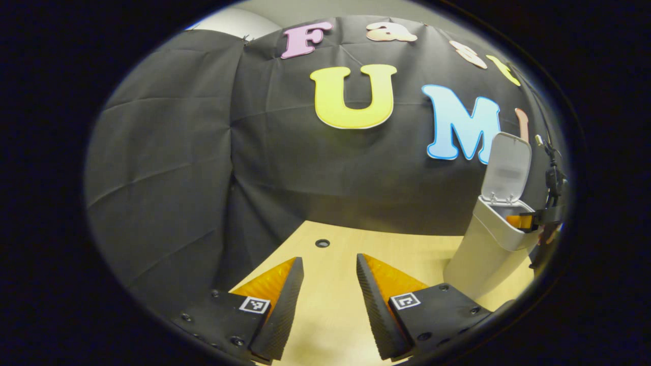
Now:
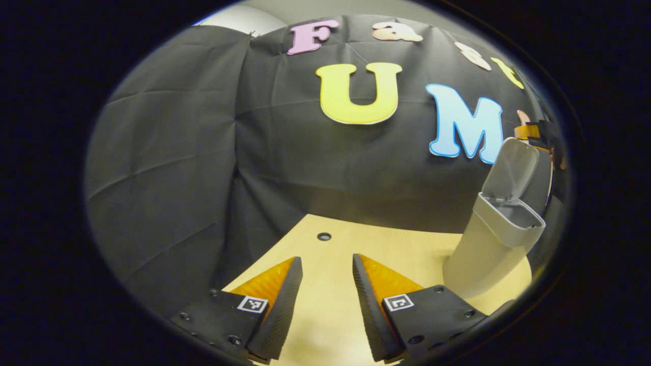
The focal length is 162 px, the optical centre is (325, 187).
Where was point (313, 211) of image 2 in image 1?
[311, 217]
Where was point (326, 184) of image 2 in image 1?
[323, 190]
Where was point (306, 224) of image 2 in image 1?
[305, 231]
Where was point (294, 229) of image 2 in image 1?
[293, 235]
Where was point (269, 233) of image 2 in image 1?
[267, 240]
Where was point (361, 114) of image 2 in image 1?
[357, 118]
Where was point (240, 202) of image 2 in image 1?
[238, 209]
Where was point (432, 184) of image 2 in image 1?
[431, 187]
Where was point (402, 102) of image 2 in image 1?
[398, 104]
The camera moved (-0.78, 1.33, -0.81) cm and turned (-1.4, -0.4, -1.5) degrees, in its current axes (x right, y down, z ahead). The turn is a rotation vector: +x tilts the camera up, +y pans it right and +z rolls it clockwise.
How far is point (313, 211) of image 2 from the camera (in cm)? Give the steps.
Match in image 1: (311, 217)
Lens distortion: small
With the camera's turn undone = (311, 217) rotated by (1.4, 0.4, 1.5) degrees = (311, 213)
Parallax in x = 311 - 313 = -2 px, too small to triangulate
Depth ≈ 78.7 cm
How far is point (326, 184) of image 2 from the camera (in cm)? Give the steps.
Match in image 1: (323, 190)
Lens distortion: small
With the camera's turn undone = (323, 190) rotated by (1.4, 0.4, 1.5) degrees = (324, 186)
Parallax in x = 324 - 326 = -2 px, too small to triangulate
Depth ≈ 70.8 cm
